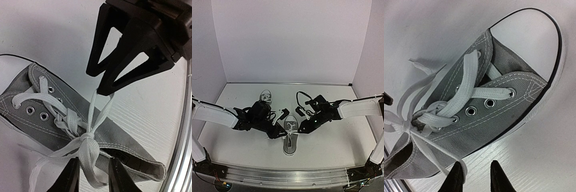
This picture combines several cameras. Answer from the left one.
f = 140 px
pointing at the knot located at (87, 138): required horizontal and vertical move
(Unit: centimeters) Use signs: + is left and up. [0.7, 1.1]
Determine the axial distance between the fingertips and the knot located at (87, 138). (Unit: centimeters) 1.6
